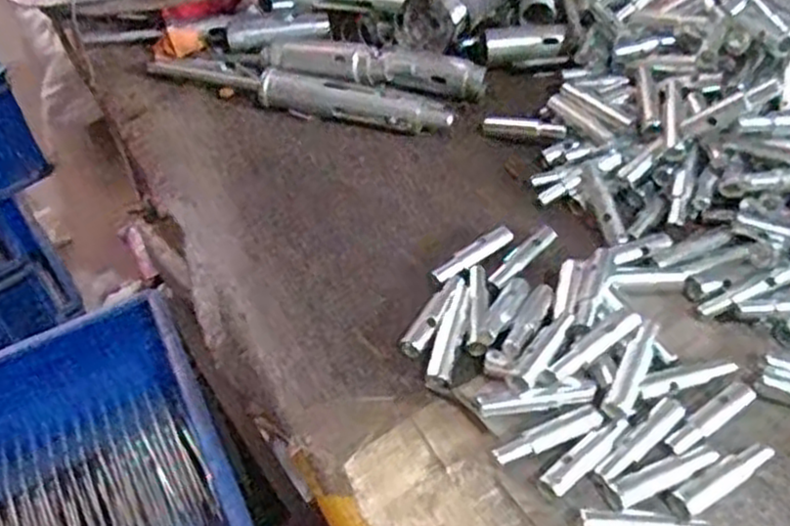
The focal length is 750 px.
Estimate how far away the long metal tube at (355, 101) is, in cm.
46.9
